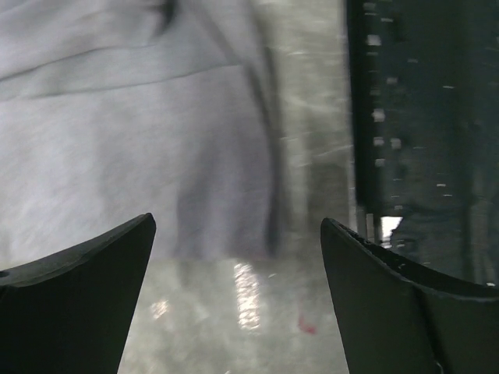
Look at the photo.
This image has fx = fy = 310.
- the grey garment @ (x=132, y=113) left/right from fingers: 6.5 centimeters left
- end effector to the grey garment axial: 7.1 centimeters
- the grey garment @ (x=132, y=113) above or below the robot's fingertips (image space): above
